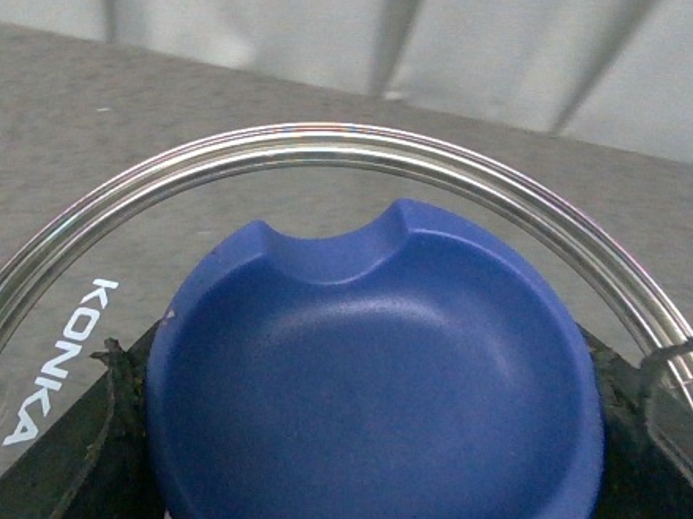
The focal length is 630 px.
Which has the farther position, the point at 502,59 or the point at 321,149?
the point at 502,59

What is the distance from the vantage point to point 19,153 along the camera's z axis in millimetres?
354

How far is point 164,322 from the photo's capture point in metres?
0.082

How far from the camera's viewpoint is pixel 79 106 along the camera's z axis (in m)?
0.385

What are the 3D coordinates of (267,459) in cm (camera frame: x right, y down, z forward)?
(-1.0, 2.5, 8.0)

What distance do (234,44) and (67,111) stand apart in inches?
4.58

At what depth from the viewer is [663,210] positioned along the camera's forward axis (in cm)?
42.5

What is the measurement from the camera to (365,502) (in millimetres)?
79

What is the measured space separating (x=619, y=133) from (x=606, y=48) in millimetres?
75

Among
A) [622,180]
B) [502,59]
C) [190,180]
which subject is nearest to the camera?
[190,180]

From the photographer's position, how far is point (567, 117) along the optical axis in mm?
436

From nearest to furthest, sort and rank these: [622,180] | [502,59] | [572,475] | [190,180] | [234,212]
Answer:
[572,475], [190,180], [234,212], [502,59], [622,180]

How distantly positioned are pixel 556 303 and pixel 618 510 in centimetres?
3.0

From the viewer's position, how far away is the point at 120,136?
37.7 centimetres

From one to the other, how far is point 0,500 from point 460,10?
0.365 m

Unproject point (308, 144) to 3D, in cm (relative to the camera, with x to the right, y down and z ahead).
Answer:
(-0.9, -2.8, 15.0)

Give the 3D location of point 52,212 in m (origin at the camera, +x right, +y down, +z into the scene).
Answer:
(-0.161, -0.026, 0.334)

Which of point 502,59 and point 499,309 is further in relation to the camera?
point 502,59

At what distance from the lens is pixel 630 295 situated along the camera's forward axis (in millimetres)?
143

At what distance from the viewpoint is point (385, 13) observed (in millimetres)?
380

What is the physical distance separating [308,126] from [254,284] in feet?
0.245

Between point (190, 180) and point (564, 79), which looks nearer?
point (190, 180)
